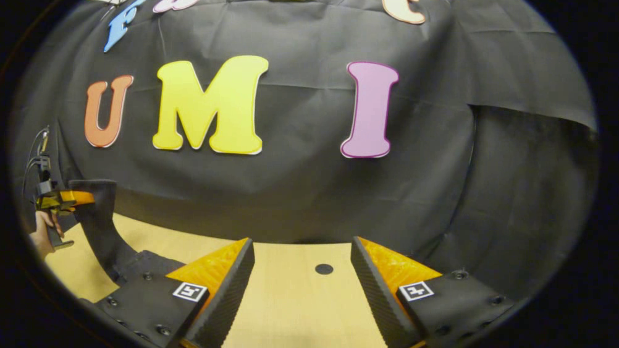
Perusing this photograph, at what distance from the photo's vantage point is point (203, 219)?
0.706 metres

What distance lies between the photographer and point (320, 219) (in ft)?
2.423

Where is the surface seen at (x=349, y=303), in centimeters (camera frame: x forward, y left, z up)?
(46.4, -12.2, -43.4)

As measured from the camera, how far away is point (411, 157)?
67.6 centimetres

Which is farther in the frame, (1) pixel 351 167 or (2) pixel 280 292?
(1) pixel 351 167

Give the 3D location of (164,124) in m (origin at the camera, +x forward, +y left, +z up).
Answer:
(0.555, 0.521, 0.192)

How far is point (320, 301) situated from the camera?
1.534ft

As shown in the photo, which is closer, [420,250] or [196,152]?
[196,152]

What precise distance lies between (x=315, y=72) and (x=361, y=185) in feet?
1.539

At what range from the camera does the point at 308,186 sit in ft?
2.247

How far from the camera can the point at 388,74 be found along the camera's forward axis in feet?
1.880

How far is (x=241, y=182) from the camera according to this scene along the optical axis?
2.157 ft

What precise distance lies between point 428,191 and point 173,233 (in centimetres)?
111.8

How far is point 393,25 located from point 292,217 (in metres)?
0.975

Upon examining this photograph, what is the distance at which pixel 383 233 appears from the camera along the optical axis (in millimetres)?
776

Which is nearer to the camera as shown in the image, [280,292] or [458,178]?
[280,292]

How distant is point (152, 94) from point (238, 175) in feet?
1.620

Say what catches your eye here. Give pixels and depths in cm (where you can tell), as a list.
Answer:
- hanging cloth [101,230]
- pale wooden table [290,310]: 42.4 cm
